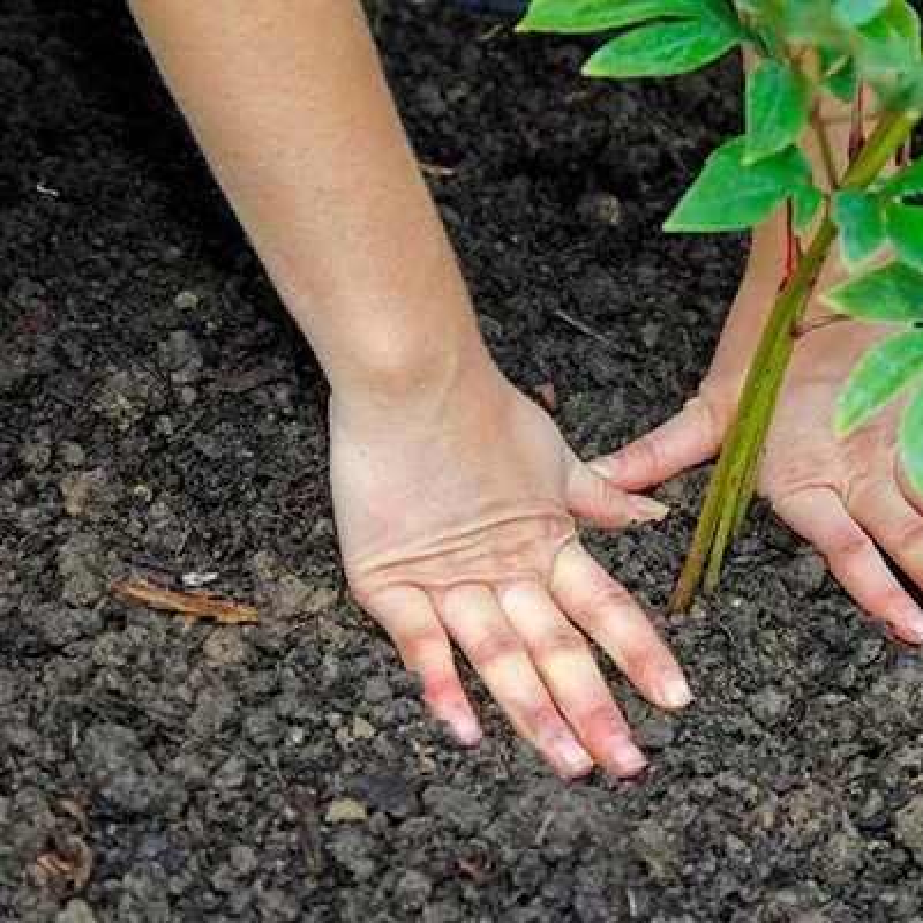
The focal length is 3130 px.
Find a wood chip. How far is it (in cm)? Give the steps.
Pixel: (190, 603)
Endpoints: (114, 587), (257, 619)
Size in the image = sqrt((257 - 114)**2 + (619 - 587)**2) = 147 px
Real size ~ 6.0 cm
Distance from the camera = focal length * real size / size in the image = 3130 * 6.0 / 147 = 127.8 cm
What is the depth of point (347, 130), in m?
1.197
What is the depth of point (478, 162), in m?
1.513
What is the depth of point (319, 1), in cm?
117.0
